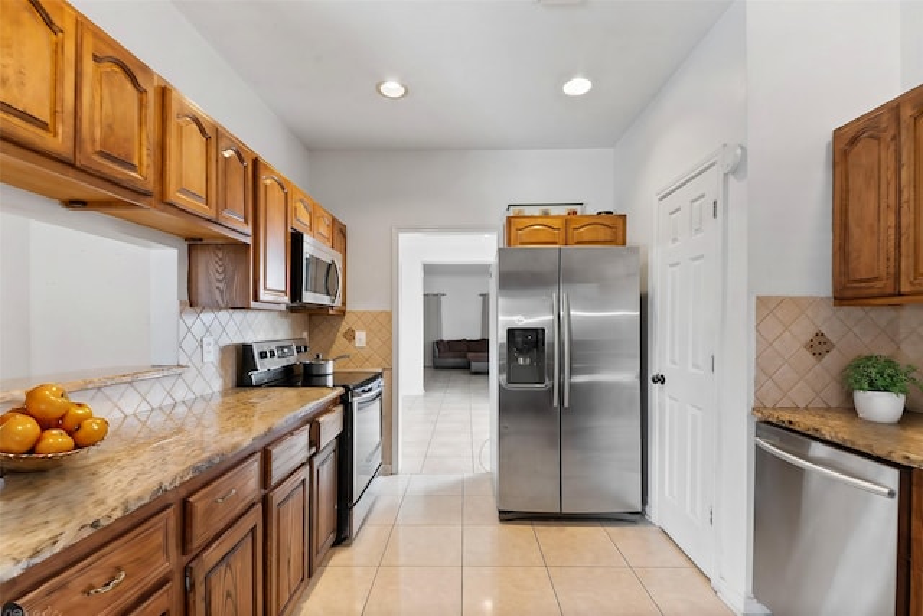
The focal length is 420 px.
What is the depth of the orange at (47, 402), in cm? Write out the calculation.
Edges: (23, 403), (71, 403)
True size ≈ 11.7 cm
Size in the image = 71 - 23 = 48 px
Distance = focal length * true size / size in the image = 420 * 11.7 / 48 = 102.4 cm
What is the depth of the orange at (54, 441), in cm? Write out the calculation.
Edges: (33, 448), (74, 444)
True size ≈ 9.7 cm
Size in the image = sqrt((74 - 33)^2 + (448 - 444)^2) = 41 px
Distance = focal length * true size / size in the image = 420 * 9.7 / 41 = 99.4 cm
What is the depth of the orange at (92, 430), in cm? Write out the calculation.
Edges: (71, 433), (107, 433)
True size ≈ 9.0 cm
Size in the image = 107 - 71 = 36 px
Distance = focal length * true size / size in the image = 420 * 9.0 / 36 = 105.0 cm
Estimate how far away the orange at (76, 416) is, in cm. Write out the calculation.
Edges: (60, 428), (88, 405)
True size ≈ 8.9 cm
Size in the image = sqrt((88 - 60)^2 + (428 - 405)^2) = 36 px
Distance = focal length * true size / size in the image = 420 * 8.9 / 36 = 103.8 cm
